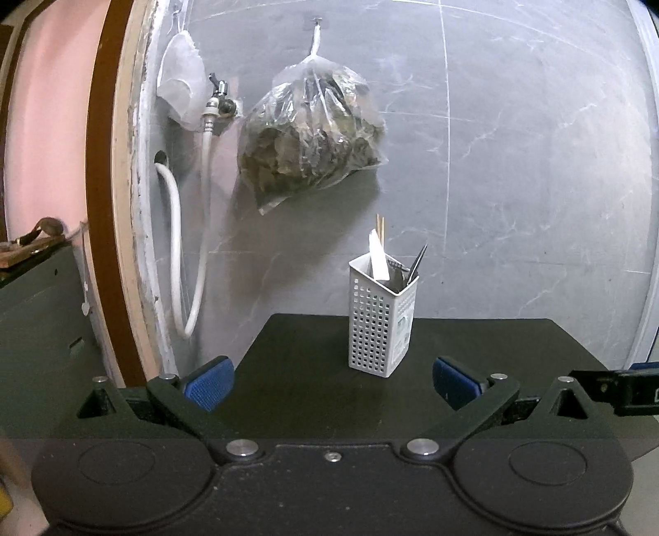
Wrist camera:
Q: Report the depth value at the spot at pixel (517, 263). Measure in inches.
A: About 25.2 in.
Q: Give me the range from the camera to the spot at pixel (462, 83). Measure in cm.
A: About 54.0 cm from the camera.
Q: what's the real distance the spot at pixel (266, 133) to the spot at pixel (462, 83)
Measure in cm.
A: About 44.7 cm.
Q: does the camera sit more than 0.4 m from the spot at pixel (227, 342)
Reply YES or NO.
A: YES
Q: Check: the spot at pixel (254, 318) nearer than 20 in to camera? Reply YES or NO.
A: NO
